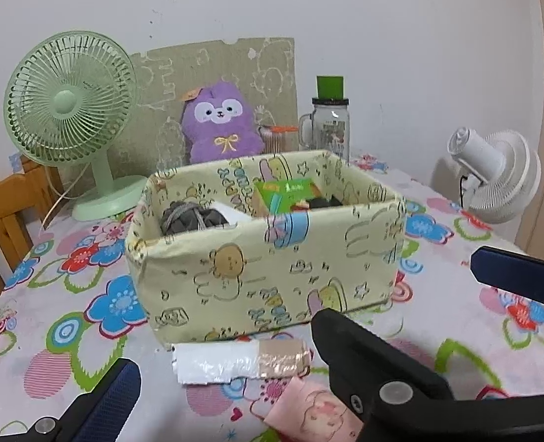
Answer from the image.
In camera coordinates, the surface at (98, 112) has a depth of 0.380 meters.
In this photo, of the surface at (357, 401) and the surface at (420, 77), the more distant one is the surface at (420, 77).
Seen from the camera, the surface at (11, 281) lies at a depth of 0.317 meters.
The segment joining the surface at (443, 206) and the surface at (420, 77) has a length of 0.491 meters.
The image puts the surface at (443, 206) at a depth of 0.438 meters.
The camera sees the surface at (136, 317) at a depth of 0.251 meters.
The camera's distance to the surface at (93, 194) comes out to 0.523 meters.
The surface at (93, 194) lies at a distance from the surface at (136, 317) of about 0.378 meters.
